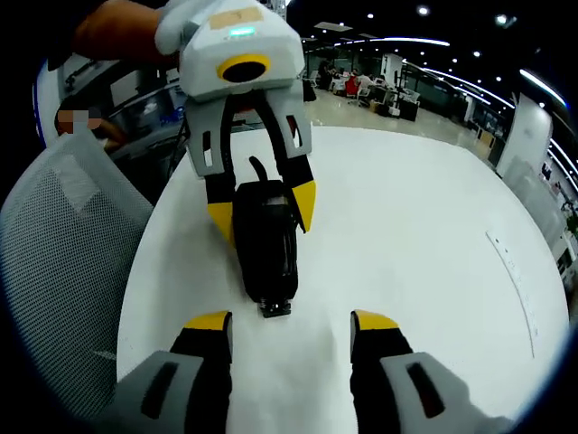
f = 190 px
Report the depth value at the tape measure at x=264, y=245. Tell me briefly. Maybe 13.0 cm.
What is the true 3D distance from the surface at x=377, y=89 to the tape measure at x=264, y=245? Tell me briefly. Looks like 498.0 cm.
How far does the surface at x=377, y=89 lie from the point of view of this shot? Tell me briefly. Approximately 336.1 cm.
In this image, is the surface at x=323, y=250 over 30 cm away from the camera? no
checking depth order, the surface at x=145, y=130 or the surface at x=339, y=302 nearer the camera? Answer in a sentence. I'd say the surface at x=339, y=302.
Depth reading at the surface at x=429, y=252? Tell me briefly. Approximately 19.7 cm.
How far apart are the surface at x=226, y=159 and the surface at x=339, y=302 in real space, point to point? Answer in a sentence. I'd say 15.6 cm.
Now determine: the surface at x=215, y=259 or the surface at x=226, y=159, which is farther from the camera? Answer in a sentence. It's the surface at x=215, y=259.
